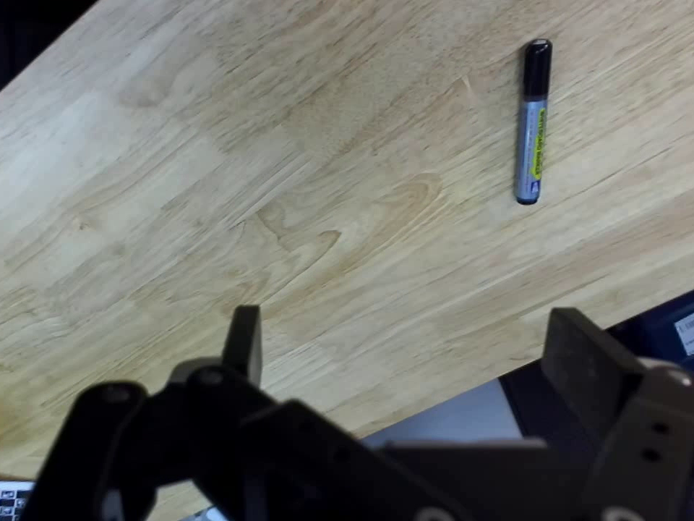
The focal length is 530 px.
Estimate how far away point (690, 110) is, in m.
0.41
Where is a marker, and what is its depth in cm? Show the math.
Location: (537, 62)
Endpoints: (525, 204), (539, 39)
Span in the image = √((539 − 525)² + (204 − 39)²) = 166 px
Physical span ≈ 12.7 cm
Depth = focal length × physical span ÷ span in the image = 530 × 12.7 ÷ 166 = 40.5 cm
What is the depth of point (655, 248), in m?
0.49
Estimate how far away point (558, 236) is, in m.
0.48
